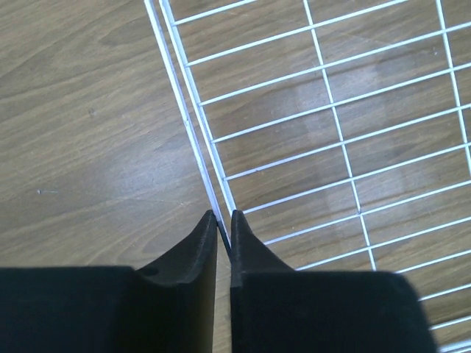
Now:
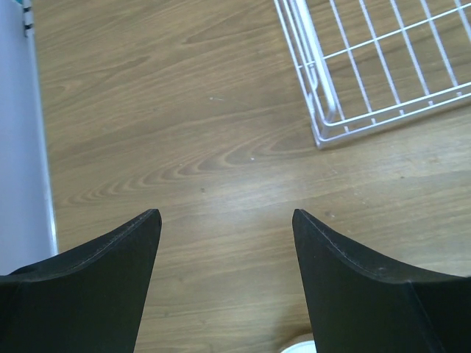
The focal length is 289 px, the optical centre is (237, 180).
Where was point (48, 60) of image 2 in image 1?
out of view
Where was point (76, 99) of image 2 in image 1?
out of view
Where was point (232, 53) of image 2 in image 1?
[52, 117]
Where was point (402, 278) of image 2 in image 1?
on the gripper
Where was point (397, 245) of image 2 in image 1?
hidden
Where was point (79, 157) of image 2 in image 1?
out of view
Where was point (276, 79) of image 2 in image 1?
[129, 154]
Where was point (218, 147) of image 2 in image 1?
[70, 259]
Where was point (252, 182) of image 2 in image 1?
hidden
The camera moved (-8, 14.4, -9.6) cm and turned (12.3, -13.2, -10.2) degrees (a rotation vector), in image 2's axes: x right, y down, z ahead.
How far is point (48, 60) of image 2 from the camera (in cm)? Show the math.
Match in image 1: out of view, so can't triangulate
Depth by eye: about 42.4 cm
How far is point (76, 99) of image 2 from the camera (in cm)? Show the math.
Match in image 1: out of view, so can't triangulate
Depth by eye: about 40.8 cm
